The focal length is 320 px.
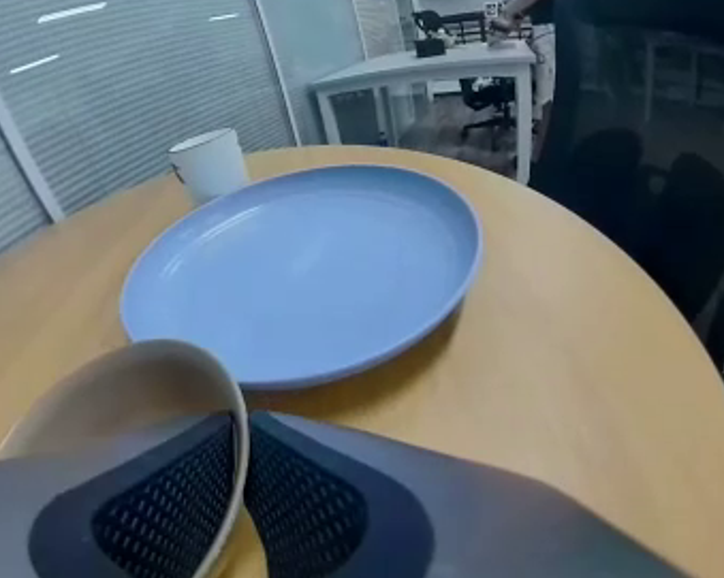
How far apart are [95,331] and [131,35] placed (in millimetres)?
944

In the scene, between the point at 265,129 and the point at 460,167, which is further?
the point at 265,129

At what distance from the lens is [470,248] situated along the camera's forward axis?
198mm

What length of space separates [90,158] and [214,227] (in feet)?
2.247

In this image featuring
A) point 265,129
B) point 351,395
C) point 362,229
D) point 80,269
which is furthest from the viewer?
point 265,129

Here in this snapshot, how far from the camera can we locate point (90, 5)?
1.473 feet

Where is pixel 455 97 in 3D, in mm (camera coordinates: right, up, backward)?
(1272, 2268, -3710)

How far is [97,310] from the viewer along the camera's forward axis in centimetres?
22.7

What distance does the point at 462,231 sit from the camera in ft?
0.712

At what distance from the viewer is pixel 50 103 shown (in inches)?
17.72

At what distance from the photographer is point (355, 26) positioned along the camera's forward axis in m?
1.777

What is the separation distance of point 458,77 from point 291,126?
739mm

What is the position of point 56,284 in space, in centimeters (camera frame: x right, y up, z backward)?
(-35.7, -0.4, -27.1)

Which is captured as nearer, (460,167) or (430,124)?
(460,167)

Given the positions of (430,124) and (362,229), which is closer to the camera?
(362,229)

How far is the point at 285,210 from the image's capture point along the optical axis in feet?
0.964

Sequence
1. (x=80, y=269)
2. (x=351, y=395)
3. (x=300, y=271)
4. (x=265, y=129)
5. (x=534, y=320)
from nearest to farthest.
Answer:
(x=351, y=395) < (x=534, y=320) < (x=300, y=271) < (x=80, y=269) < (x=265, y=129)

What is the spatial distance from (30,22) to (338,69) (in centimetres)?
159.6

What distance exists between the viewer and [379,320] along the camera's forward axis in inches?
7.31

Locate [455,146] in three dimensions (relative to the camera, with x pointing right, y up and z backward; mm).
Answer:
(759, 1053, -2416)

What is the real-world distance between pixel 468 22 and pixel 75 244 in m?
4.816

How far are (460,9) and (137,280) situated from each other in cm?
512.5

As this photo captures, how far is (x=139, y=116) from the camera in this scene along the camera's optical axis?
2.265 ft
